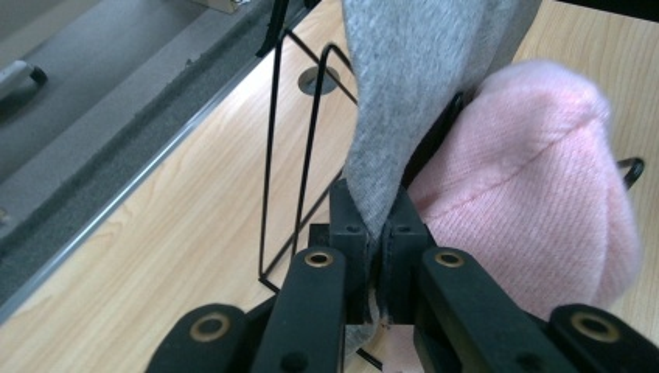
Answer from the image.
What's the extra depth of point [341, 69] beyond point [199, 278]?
10.5 cm

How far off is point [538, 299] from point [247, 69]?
130.5 cm

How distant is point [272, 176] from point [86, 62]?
152.5 cm

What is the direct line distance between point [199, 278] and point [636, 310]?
33.9 cm

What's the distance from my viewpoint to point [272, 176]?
33.5 cm

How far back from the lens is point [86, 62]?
140.1 cm

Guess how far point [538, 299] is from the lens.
9.3 cm

